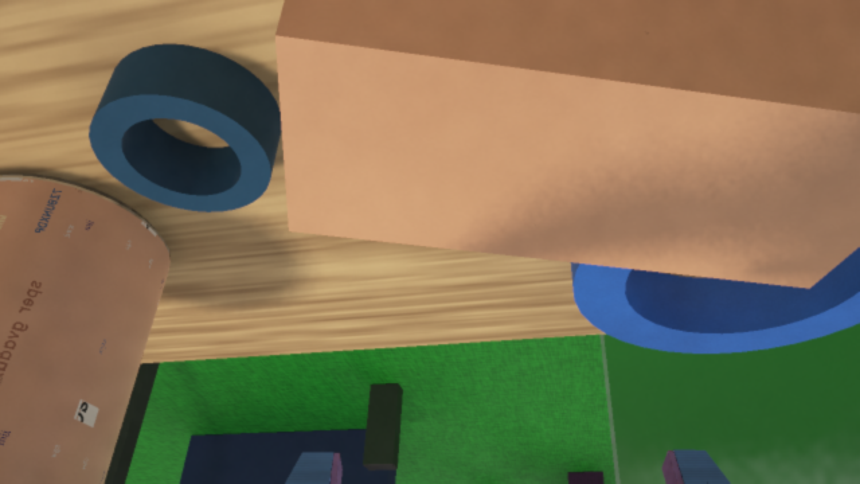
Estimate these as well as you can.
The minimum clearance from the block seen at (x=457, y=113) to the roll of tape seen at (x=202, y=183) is 4 cm.
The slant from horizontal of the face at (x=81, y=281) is 90 degrees.
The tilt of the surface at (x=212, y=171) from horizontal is 90 degrees.
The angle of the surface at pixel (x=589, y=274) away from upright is 90 degrees.
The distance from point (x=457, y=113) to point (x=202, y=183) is 13 cm.
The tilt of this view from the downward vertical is 56 degrees.
